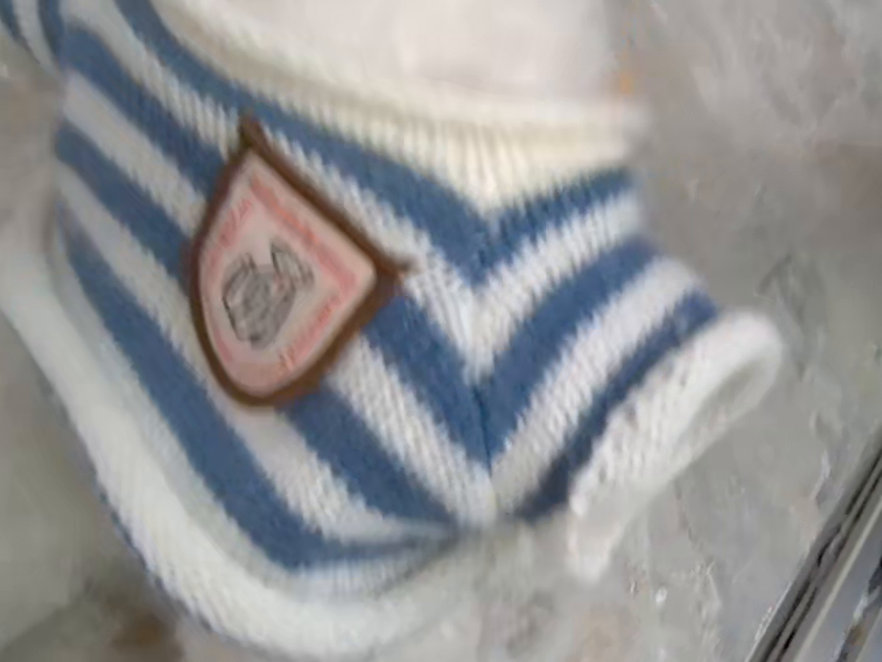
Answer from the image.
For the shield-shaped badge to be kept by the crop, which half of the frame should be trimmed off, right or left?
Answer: right
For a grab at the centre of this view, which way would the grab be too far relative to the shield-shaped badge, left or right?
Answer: right
